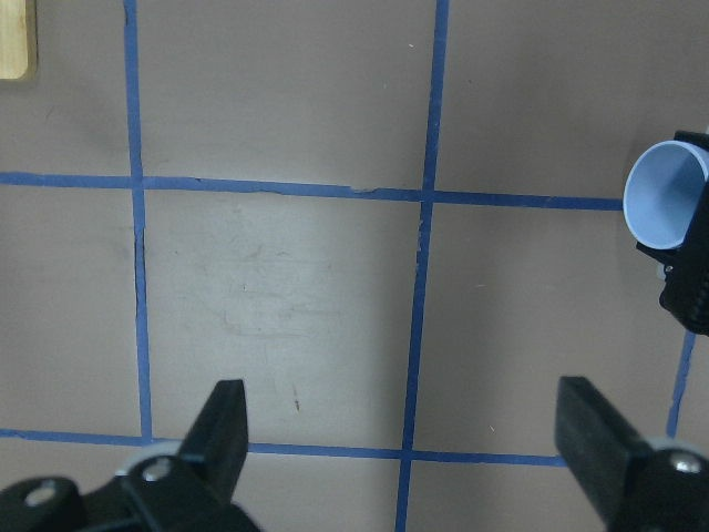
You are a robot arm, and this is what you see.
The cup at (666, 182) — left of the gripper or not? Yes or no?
No.
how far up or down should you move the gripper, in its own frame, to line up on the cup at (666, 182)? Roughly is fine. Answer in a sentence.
Shift 5 centimetres up.
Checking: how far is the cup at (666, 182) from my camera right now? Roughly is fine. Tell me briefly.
Maybe 38 centimetres.
